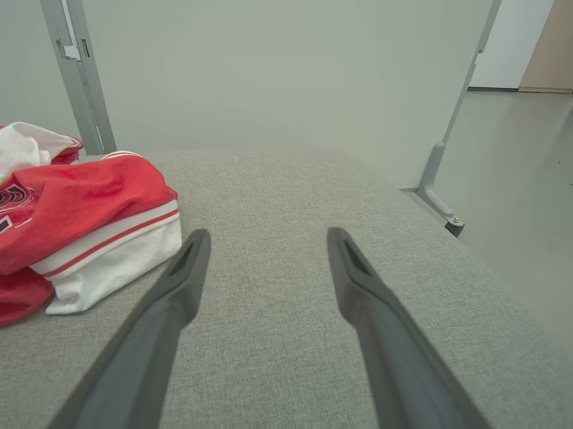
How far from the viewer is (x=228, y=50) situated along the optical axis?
665mm

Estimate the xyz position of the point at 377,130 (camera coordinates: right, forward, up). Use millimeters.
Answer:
(269, 901, 249)

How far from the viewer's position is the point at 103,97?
25.14 inches

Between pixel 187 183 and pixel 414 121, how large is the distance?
793mm

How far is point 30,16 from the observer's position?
50.9 cm

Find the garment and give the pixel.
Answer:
(25,221)

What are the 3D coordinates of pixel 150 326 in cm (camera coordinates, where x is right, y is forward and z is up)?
(-3.2, 6.6, -2.6)

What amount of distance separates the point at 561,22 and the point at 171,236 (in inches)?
180.67

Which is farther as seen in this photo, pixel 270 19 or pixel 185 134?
pixel 185 134

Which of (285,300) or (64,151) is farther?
(64,151)

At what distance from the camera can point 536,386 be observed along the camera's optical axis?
0.679ft

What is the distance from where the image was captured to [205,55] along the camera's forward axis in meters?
0.656

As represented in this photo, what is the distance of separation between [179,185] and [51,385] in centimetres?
23.7

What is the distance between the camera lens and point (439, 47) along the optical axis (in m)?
0.808

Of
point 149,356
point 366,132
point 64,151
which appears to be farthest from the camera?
point 366,132

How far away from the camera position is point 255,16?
644 millimetres

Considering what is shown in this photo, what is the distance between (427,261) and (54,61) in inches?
30.61

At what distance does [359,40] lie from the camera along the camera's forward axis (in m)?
0.739
